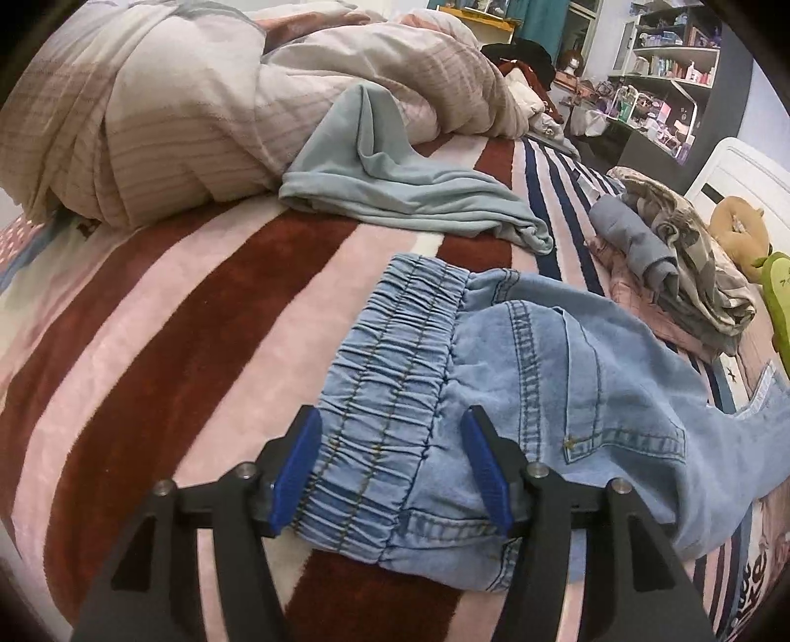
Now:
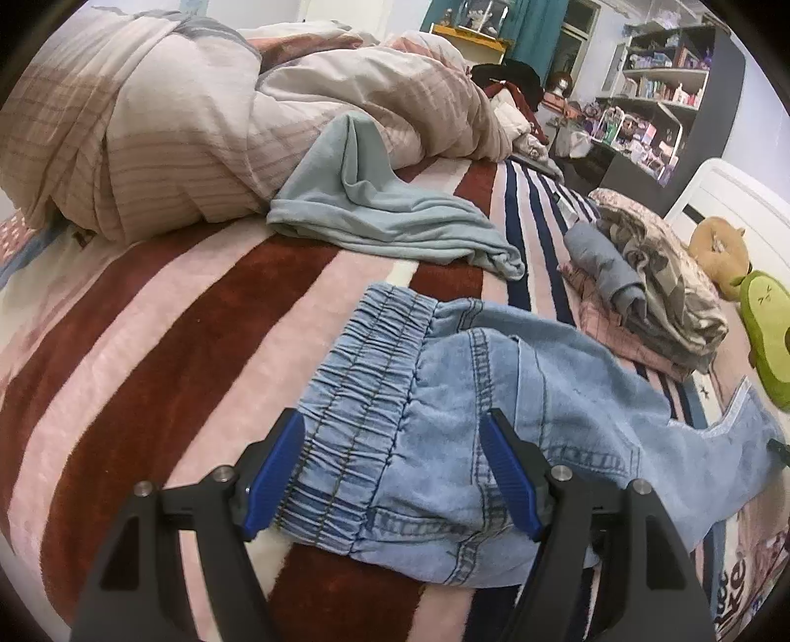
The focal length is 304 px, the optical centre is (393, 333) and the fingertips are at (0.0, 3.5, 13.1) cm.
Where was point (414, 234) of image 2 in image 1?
[436, 206]
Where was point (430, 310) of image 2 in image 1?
[462, 281]
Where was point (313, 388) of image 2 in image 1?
[335, 376]
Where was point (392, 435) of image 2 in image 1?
[427, 423]
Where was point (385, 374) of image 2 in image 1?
[417, 351]
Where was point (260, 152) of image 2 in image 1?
[269, 123]
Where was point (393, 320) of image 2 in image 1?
[422, 292]
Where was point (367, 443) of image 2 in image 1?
[398, 435]
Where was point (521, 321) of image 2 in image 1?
[559, 293]
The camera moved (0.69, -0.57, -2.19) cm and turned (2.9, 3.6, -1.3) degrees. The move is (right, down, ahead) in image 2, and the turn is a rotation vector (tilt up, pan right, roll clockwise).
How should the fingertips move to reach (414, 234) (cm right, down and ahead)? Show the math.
Match in image 1: (436, 206)
Lens distortion: small
Without the rotation = (436, 206) rotated by (-2.9, -3.6, 1.3) degrees = (419, 225)
Parallax in y = 225 - 234 = -9 px, too small to triangulate
Depth by eye ~ 32.1 cm
Right of the camera ~ 2.3 cm
Down from the camera ~ -10.9 cm
Offset = (right, down, depth) - fingertips = (2.3, -10.9, 32.1) - (0.0, 3.5, 13.1) = (2.3, -14.4, 19.0) cm
If I closed now, would that point be between the fingertips? no
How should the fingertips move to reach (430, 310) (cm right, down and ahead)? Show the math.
Match in image 1: (462, 281)
Lens distortion: too large to triangulate
Depth by eye ~ 20.9 cm
Right of the camera = (x - centre x) * depth / focal length = (430 - 393) * 20.9 / 304 = 2.5 cm
Down from the camera = (y - centre y) * depth / focal length = (310 - 333) * 20.9 / 304 = -1.6 cm
Offset = (right, down, depth) - fingertips = (2.5, -1.6, 20.9) - (0.0, 3.5, 13.1) = (2.5, -5.1, 7.8) cm
If I closed now, would that point be between the fingertips? no
